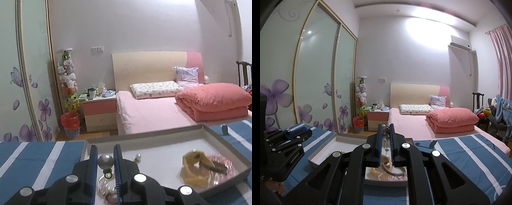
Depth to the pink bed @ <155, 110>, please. 5 feet
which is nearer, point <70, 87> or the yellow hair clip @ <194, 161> the yellow hair clip @ <194, 161>
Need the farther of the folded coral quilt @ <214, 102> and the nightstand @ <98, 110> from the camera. the nightstand
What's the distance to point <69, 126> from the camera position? 6 feet
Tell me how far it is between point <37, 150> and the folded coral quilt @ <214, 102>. 4 feet
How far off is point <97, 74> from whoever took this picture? 7 feet
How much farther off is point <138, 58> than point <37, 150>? 6 feet
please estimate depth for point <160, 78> 7 feet
